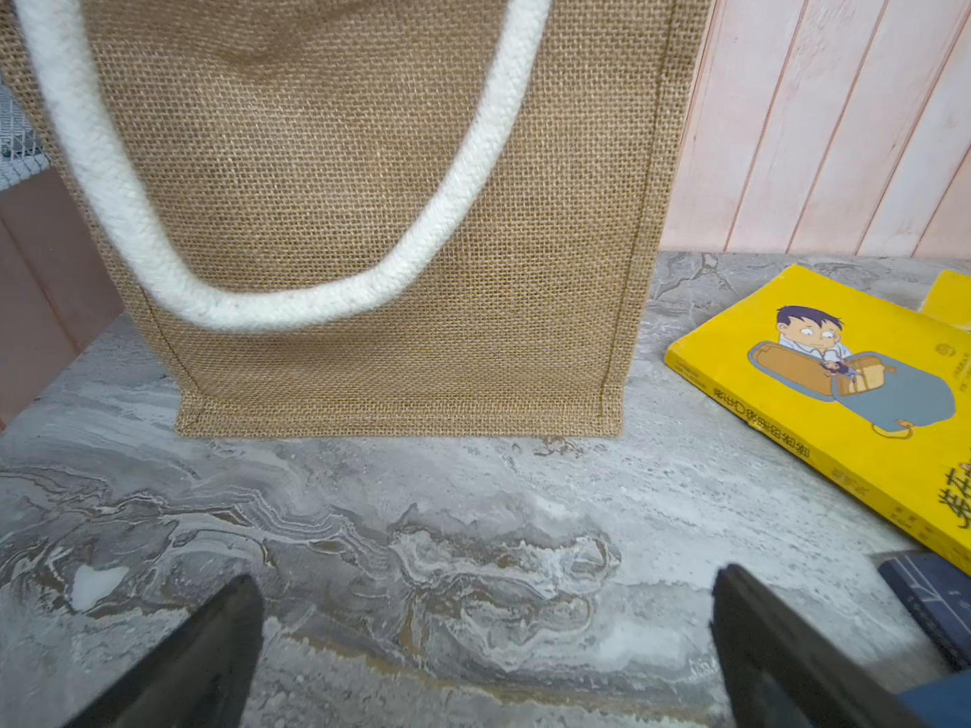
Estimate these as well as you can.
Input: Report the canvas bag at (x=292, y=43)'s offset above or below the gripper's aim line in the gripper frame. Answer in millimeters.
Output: up 98 millimeters
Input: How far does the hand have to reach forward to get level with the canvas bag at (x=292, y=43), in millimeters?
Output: 116 millimeters
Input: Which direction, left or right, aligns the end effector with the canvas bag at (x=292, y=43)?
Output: left
